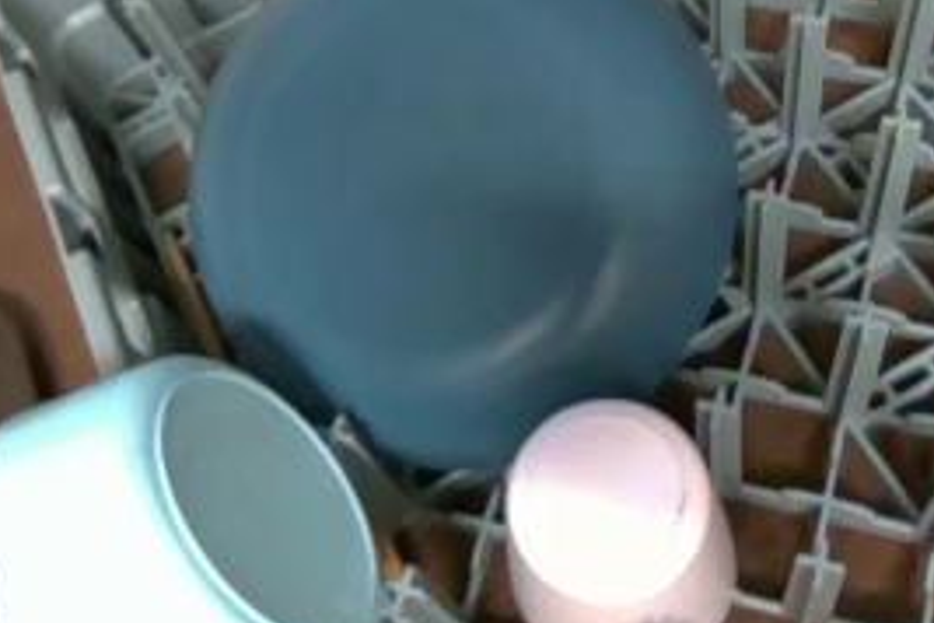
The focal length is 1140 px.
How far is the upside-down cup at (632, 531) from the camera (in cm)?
31.6
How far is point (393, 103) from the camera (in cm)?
36.9
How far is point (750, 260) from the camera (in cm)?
42.9
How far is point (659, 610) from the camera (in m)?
0.312
